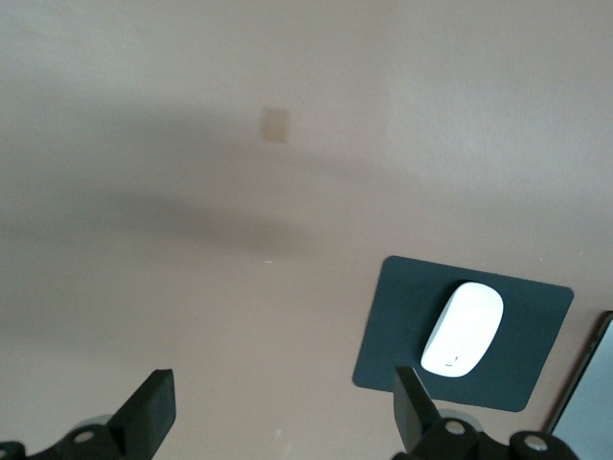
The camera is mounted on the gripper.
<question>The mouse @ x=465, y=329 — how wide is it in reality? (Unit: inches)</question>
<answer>2.4 inches wide.</answer>
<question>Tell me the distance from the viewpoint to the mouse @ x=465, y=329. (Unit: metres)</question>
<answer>The camera is 0.375 metres from the mouse @ x=465, y=329.</answer>
